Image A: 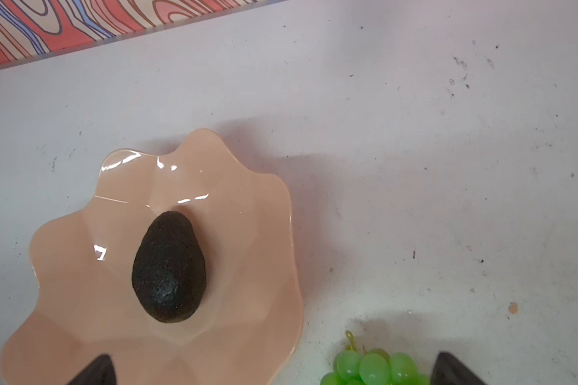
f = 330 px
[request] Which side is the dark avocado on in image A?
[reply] left
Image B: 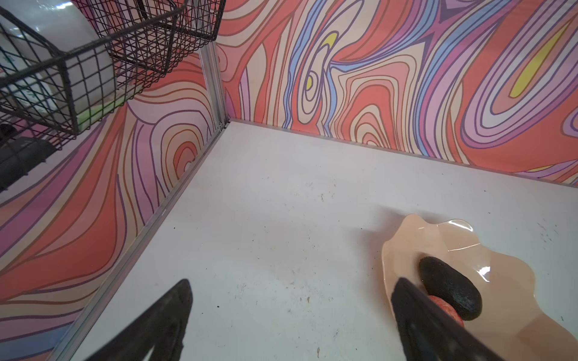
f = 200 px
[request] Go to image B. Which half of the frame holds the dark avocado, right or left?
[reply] right
